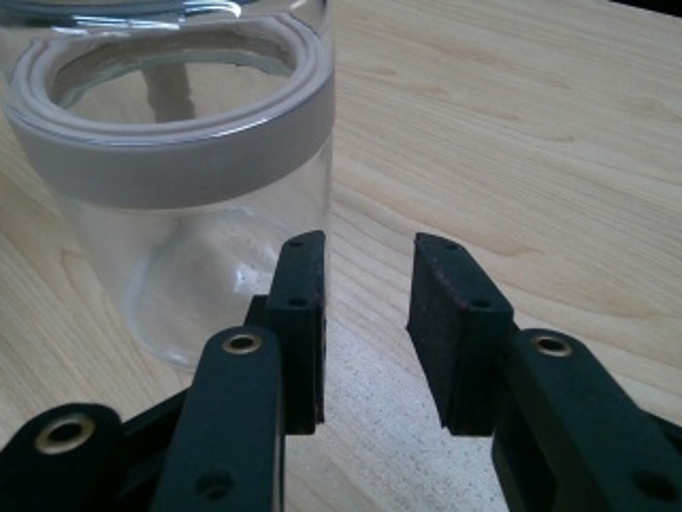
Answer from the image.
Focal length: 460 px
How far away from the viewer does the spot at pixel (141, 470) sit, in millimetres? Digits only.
61
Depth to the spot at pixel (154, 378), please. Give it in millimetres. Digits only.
155
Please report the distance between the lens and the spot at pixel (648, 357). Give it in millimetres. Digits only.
168
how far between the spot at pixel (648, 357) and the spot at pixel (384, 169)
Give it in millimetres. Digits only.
137
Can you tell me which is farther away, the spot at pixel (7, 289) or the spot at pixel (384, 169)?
spot at pixel (384, 169)
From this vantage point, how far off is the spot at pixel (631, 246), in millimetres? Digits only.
205
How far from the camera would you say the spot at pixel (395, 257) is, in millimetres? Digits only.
196
